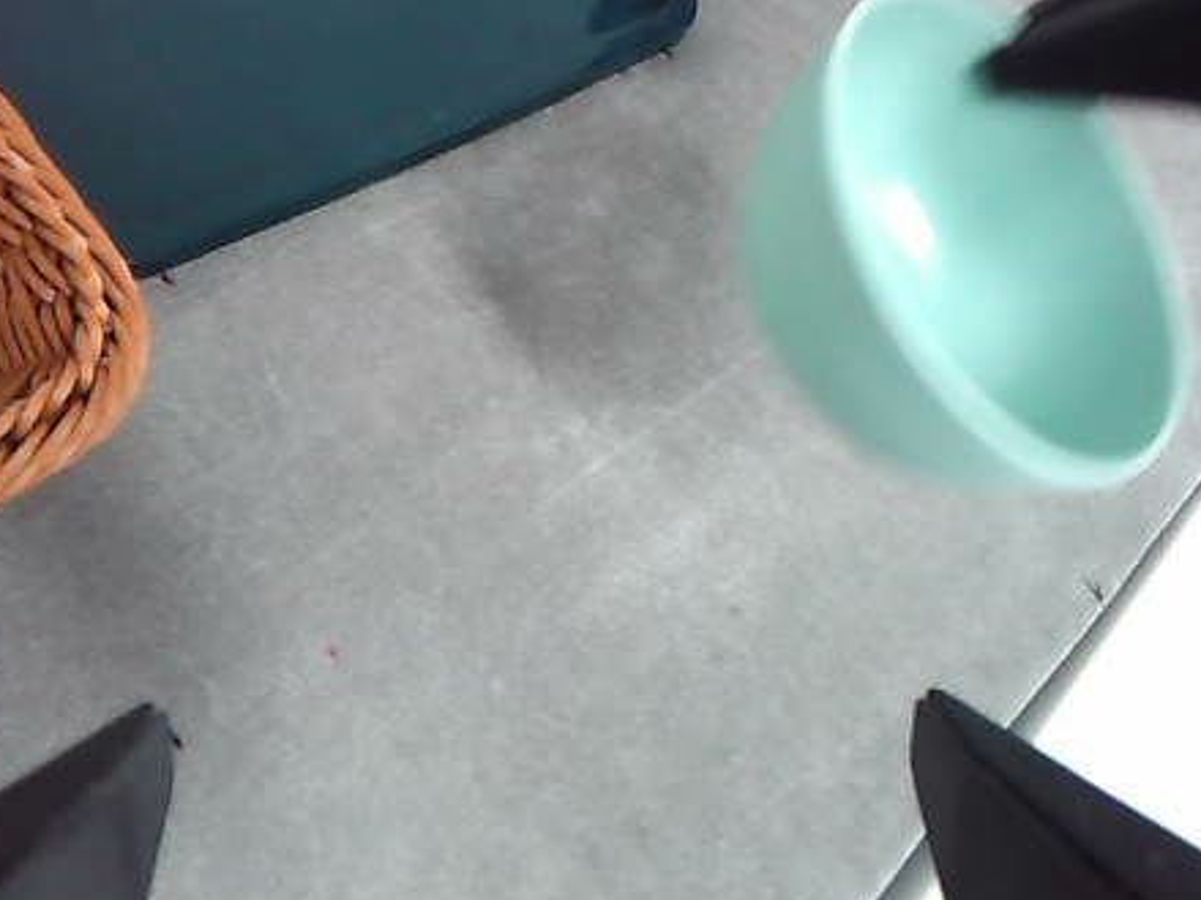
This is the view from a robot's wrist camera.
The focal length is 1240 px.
Operator: Determine whether the bowl is narrower than 0.21 m.
Robot: Yes
